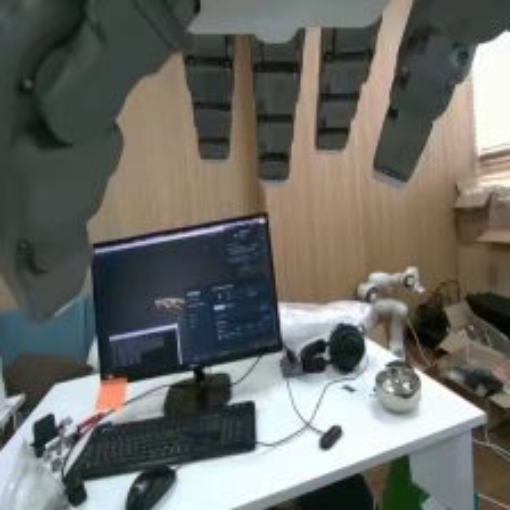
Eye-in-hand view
The monitor at 190,299 length in centimeters? Answer in JSON.
=> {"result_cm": 52.6}
What is the depth value of the round metal pot at 397,388 in centimeters? Answer in JSON.
=> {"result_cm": 77.3}
Depth-wise, the keyboard at 171,438 or the monitor at 190,299: which comes first? Answer in JSON.
=> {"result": "keyboard"}
The white desk at 340,422 — depth in centimeters? Answer in JSON.
=> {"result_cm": 76.6}
